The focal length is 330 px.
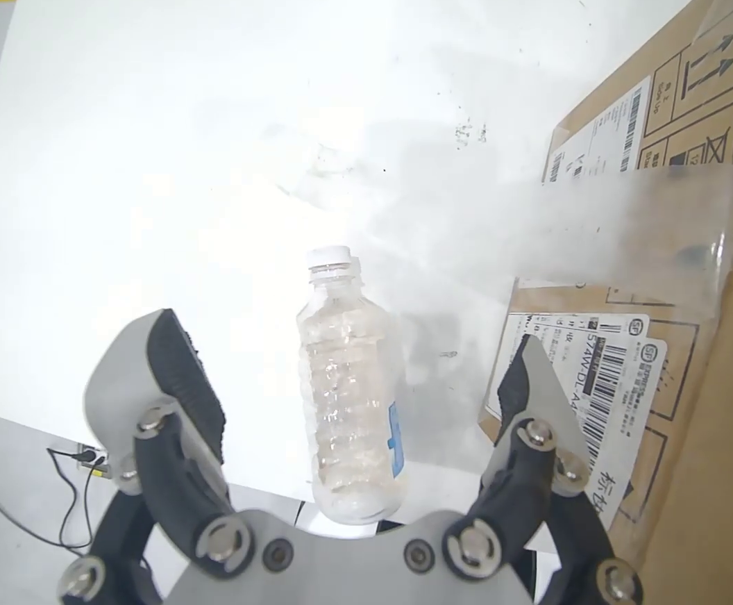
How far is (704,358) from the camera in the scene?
102mm

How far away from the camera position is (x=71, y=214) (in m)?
0.258

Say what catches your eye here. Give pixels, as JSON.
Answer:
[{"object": "clear empty plastic bottle", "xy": [349, 396]}]

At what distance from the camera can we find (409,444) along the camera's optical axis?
267mm

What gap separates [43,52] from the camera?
0.252m

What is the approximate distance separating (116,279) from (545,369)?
308 mm

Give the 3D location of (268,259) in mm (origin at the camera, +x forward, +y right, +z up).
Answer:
(260, -77, 34)

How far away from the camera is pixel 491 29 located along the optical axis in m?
0.251

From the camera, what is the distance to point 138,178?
0.257m

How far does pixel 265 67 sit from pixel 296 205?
0.108 metres

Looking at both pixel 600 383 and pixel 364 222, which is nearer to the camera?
pixel 600 383

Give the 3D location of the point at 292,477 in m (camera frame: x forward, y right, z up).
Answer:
(0.268, -0.063, -0.148)

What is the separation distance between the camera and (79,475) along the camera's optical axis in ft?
2.843

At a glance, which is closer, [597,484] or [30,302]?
[597,484]

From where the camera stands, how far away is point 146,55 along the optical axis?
0.253 meters

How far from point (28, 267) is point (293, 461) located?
11.13 inches

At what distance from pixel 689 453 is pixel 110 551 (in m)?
0.162

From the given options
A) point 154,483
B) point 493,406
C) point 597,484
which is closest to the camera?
point 154,483
